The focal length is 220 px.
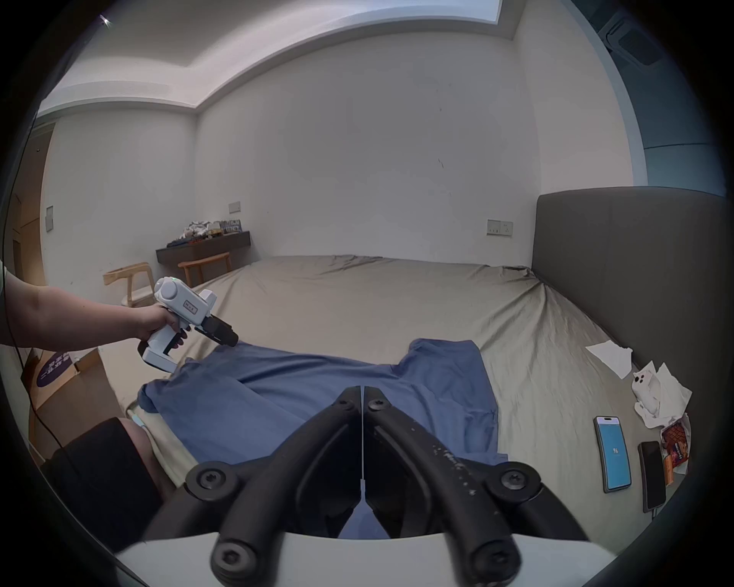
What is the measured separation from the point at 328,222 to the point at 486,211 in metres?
1.084

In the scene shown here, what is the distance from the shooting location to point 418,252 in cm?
140.4

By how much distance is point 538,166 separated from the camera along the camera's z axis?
94.1cm

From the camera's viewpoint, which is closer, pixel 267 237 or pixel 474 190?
pixel 474 190

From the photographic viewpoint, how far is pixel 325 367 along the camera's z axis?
444 mm

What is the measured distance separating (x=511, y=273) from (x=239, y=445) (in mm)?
1382

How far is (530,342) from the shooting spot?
47.0 centimetres

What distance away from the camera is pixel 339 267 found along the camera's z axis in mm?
1264

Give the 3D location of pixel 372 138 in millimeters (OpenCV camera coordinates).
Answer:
(39, -1028, 1203)

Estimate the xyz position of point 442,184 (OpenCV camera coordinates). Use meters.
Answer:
(0.470, -0.685, 1.199)

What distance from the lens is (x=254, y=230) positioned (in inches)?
67.65

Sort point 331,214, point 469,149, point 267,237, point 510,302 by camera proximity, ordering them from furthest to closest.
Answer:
point 267,237
point 331,214
point 469,149
point 510,302

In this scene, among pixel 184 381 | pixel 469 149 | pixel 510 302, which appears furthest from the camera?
pixel 469 149

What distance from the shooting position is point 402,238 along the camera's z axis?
140.1 centimetres

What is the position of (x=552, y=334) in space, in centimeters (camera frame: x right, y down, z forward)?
(55.7, 12.1, 49.1)

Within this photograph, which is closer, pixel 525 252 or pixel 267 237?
pixel 525 252

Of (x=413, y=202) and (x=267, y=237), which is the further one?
(x=267, y=237)

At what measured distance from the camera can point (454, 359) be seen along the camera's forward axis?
44.6 centimetres

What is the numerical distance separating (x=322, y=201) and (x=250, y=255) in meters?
0.907

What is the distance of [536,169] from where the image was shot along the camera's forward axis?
954 millimetres

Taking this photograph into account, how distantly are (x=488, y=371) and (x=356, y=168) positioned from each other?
1401mm

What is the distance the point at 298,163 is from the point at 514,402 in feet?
5.869

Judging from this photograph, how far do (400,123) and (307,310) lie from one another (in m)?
1.297
